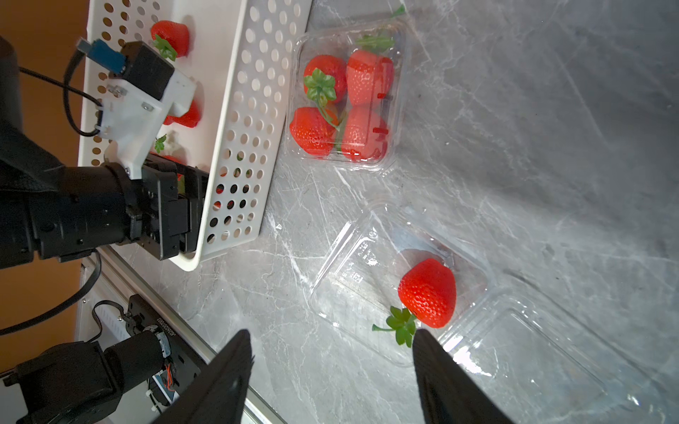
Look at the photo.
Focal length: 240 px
1. Along the approach vector, what's the offset from the TCP to the single berry @ <428, 292> (m)? Digits only.
0.061
2. The single berry @ <428, 292>, relative to the gripper: left side or right side?
right
